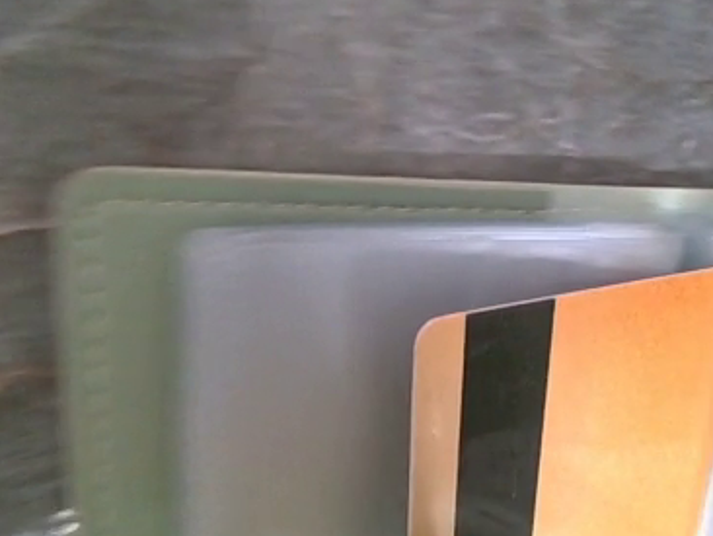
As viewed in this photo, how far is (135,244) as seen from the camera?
0.09m

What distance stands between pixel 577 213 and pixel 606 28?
0.02 meters

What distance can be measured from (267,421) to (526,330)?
0.114 feet

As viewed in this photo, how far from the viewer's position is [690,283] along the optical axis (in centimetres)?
10.3

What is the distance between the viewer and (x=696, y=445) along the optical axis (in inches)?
4.37

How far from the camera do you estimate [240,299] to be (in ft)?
0.30

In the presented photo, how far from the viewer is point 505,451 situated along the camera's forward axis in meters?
0.10

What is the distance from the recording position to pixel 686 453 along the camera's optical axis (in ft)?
0.36

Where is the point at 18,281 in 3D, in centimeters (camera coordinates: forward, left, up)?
(8.6, 3.7, -0.2)

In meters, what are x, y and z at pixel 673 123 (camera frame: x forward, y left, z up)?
(0.104, -0.044, 0.020)

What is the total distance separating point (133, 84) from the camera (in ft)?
0.28

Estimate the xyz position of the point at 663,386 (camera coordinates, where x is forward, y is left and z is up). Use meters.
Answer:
(0.106, -0.044, -0.017)

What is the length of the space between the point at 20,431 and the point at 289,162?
4.4 centimetres

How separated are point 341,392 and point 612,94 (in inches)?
2.08

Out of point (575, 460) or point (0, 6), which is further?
point (575, 460)

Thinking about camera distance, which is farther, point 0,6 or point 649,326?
point 649,326

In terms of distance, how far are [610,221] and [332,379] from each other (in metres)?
0.04

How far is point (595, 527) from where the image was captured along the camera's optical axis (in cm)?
10.7

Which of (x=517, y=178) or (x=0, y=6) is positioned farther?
(x=517, y=178)

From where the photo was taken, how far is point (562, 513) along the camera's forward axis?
104 mm

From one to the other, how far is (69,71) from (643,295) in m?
0.07
